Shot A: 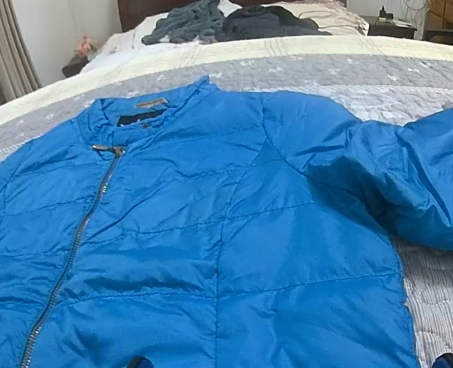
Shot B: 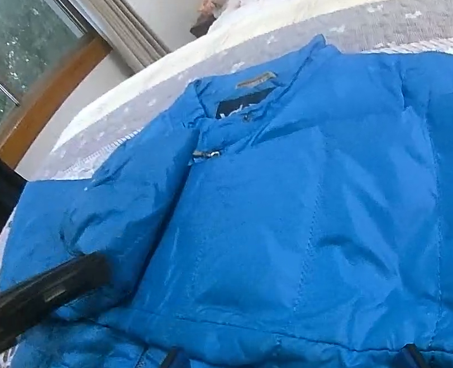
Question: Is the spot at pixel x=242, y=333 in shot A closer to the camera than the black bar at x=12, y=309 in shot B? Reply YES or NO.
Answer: NO.

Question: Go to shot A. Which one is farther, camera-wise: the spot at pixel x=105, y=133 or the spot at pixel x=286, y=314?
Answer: The spot at pixel x=105, y=133.

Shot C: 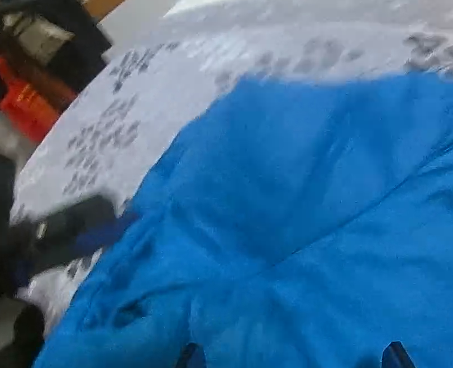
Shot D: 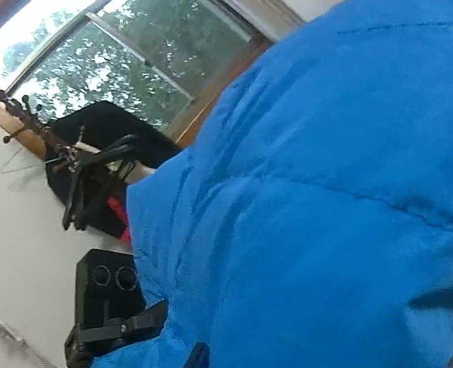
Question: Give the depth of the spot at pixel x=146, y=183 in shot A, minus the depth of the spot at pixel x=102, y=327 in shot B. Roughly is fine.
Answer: 9 centimetres.

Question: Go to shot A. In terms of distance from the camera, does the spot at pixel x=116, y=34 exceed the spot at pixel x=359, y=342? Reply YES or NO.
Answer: YES.

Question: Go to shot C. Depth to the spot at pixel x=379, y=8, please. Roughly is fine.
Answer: 43 centimetres.

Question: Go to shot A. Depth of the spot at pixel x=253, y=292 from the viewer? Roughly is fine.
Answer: 19 centimetres.

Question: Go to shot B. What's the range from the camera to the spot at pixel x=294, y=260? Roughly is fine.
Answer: 16 centimetres.

